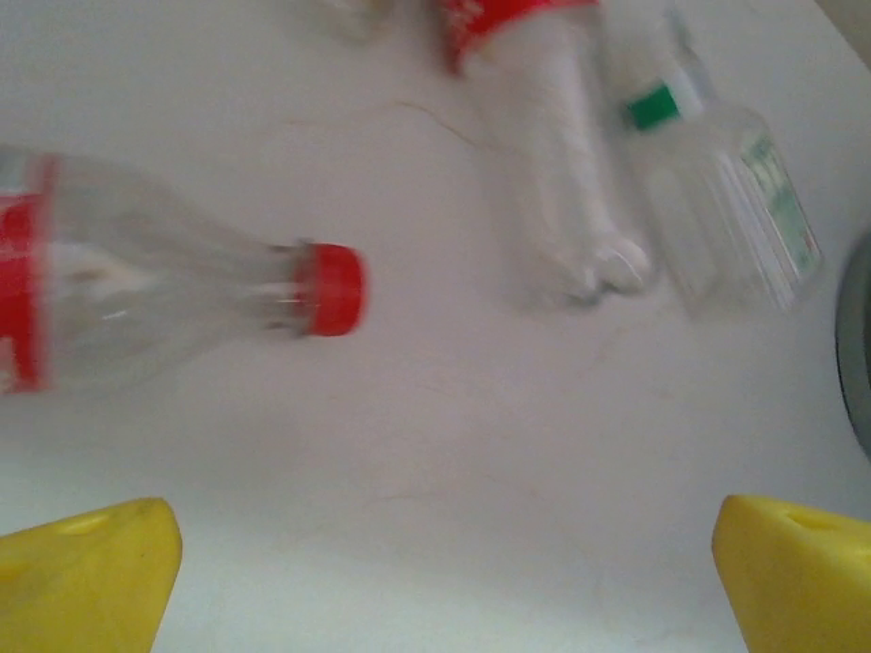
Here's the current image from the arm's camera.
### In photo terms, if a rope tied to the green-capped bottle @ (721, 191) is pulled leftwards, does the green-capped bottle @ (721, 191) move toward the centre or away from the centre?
Toward the centre

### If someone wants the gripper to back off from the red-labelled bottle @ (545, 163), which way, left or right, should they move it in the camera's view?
Left

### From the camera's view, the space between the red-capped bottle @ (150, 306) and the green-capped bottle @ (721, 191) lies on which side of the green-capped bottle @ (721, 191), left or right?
Left

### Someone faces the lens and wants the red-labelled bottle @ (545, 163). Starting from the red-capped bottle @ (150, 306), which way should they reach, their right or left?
Left

